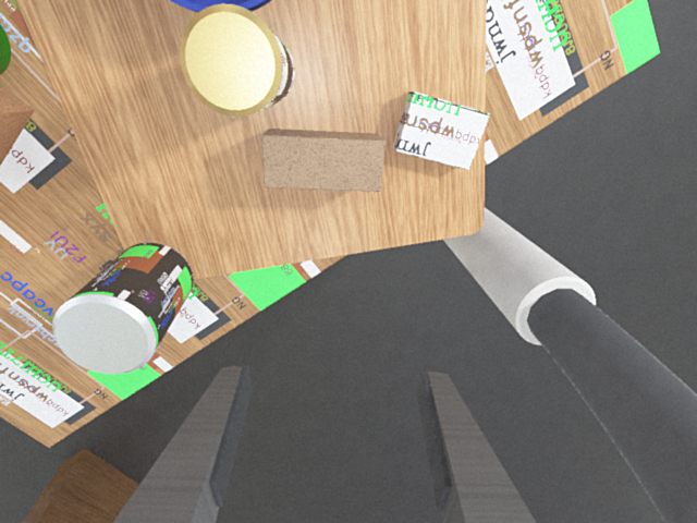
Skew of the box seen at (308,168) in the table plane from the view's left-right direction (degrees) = 3
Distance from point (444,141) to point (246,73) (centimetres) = 19.1
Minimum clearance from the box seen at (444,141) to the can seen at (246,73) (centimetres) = 9.8
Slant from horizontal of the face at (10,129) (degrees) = 90
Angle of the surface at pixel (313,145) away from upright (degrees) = 90
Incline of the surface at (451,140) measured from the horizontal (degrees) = 0
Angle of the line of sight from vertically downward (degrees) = 25
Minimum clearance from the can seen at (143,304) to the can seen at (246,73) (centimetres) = 16.0
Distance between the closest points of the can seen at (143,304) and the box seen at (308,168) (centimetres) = 12.1
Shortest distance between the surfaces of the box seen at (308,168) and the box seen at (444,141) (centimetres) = 1.5
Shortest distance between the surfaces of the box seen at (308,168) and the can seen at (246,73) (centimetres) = 1.9
